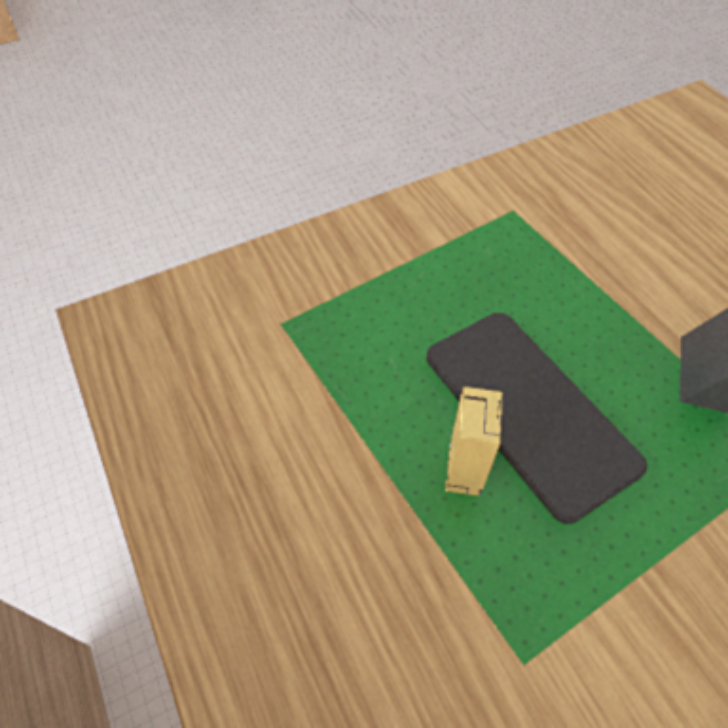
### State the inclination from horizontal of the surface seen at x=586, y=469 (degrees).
0 degrees

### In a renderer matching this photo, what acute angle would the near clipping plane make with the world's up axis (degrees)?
56 degrees

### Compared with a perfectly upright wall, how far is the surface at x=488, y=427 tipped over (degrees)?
89 degrees

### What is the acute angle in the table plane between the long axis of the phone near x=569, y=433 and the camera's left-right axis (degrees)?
58 degrees

